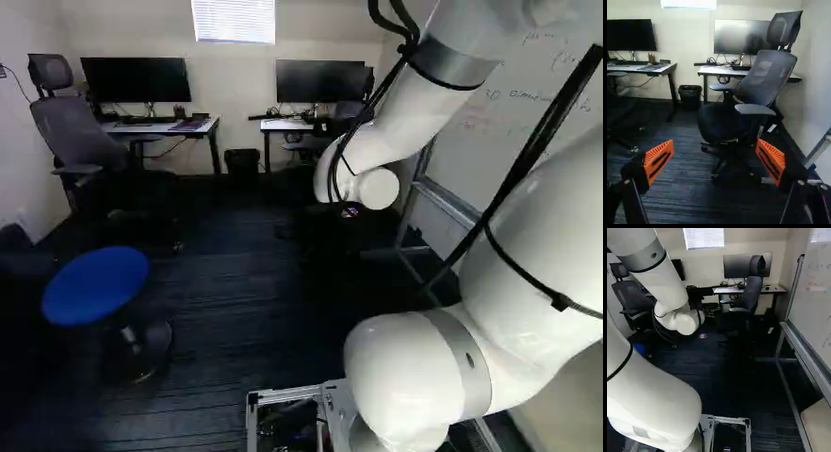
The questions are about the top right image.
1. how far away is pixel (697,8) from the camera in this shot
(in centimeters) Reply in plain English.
The distance between the lens and pixel (697,8) is 144.9 centimeters.
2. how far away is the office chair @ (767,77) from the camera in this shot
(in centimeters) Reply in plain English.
The distance between the lens and the office chair @ (767,77) is 82.6 centimeters.
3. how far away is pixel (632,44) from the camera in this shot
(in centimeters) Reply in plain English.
The distance between the lens and pixel (632,44) is 148.1 centimeters.
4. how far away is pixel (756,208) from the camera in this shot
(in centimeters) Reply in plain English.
The distance between the lens and pixel (756,208) is 85.6 centimeters.
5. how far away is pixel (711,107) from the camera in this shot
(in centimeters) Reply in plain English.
The distance between the lens and pixel (711,107) is 105.8 centimeters.
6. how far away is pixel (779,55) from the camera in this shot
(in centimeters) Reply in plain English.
The distance between the lens and pixel (779,55) is 77.7 centimeters.
